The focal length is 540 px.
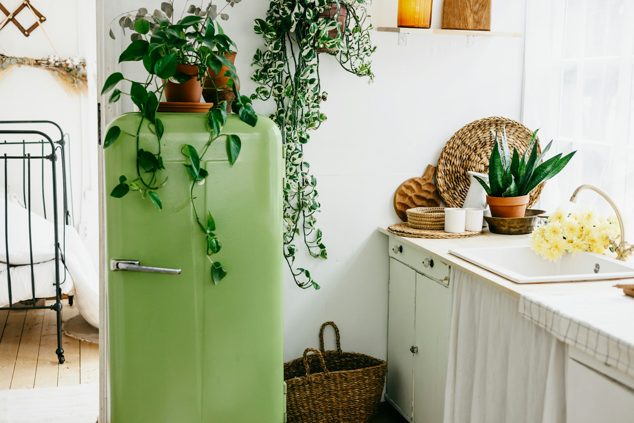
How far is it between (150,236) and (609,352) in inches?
51.8

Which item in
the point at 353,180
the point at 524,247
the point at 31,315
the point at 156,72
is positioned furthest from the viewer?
the point at 31,315

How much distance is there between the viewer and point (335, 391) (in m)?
2.26

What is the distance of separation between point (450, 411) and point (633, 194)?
1073 mm

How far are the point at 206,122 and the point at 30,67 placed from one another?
11.0ft

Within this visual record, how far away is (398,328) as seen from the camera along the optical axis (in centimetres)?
246

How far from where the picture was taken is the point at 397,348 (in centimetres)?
248

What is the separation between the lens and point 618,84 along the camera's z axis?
2.06 m

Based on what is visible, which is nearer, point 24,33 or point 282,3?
point 282,3

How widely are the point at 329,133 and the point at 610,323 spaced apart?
1443 millimetres

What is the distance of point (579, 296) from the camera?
58.9 inches

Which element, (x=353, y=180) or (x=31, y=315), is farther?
(x=31, y=315)

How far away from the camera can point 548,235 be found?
6.30 feet

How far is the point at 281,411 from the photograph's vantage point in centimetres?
193

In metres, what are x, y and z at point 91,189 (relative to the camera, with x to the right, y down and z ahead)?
(-1.90, -0.18, 4.52)

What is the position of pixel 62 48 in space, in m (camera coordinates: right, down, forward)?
(-2.06, -1.32, 4.33)

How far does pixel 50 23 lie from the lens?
4.30 m

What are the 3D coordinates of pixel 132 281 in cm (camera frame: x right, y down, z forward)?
(-60, 23, 173)

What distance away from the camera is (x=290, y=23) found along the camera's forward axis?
213 cm

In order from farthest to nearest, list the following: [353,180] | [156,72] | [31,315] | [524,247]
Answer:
[31,315] > [353,180] > [524,247] > [156,72]

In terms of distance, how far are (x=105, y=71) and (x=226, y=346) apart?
3.86 feet

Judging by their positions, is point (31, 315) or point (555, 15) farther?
point (31, 315)

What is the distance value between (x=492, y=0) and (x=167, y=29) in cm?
159
